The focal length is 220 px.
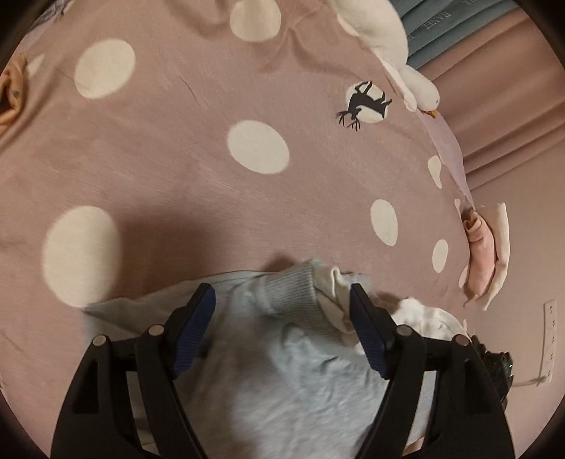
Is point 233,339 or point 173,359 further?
point 233,339

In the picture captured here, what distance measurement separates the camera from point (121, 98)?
135 mm

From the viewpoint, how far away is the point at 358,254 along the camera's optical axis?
244 mm

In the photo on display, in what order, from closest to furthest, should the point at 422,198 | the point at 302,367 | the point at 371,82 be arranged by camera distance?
the point at 302,367, the point at 371,82, the point at 422,198

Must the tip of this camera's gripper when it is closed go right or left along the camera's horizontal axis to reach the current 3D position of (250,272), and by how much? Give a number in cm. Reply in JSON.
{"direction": "left", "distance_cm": 2.5}

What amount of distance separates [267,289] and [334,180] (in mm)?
163

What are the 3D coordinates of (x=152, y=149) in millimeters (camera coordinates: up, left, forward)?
(69, 110, 150)

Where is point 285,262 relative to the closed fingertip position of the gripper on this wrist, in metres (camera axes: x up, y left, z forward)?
(0.006, -0.002, 0.059)

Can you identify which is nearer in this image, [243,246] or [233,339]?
[233,339]

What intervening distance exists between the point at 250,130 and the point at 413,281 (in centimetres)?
32.3

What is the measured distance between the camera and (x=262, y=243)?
18.3 cm

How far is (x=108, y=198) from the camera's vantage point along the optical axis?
0.122 m

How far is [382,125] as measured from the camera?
0.266 metres

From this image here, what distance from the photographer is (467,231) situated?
395 millimetres

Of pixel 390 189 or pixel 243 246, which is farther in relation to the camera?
pixel 390 189

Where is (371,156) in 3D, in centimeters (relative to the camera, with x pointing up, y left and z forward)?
(10.4, -12.5, 27.5)

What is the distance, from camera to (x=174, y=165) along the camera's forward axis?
15.8 centimetres

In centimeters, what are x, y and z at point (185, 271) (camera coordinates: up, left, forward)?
(-3.0, 7.0, 14.3)

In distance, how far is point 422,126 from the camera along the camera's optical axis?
1.066 feet

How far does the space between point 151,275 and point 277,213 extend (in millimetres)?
122

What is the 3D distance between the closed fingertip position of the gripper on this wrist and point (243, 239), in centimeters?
6.1

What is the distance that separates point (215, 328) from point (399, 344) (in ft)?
0.364

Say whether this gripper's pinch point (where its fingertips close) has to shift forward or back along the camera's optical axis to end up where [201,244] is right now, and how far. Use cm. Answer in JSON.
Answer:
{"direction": "forward", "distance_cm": 2.4}

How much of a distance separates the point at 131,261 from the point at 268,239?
114mm

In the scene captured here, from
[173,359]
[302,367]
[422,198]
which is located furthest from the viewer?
[422,198]

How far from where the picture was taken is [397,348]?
2.54 inches

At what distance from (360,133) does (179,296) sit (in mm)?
286
